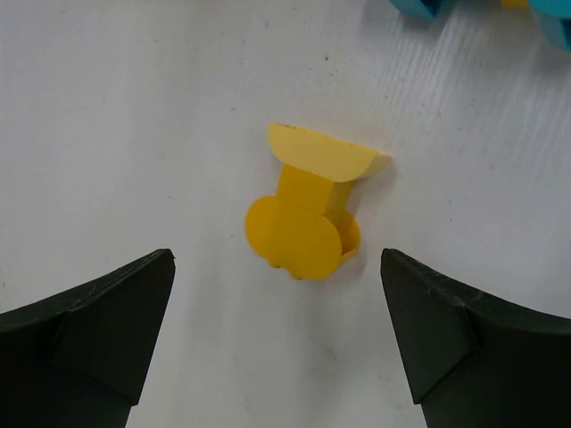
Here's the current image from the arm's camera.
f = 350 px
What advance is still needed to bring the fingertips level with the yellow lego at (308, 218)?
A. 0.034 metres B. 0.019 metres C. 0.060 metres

A. 0.034 metres

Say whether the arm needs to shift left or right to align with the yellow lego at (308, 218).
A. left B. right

B. right

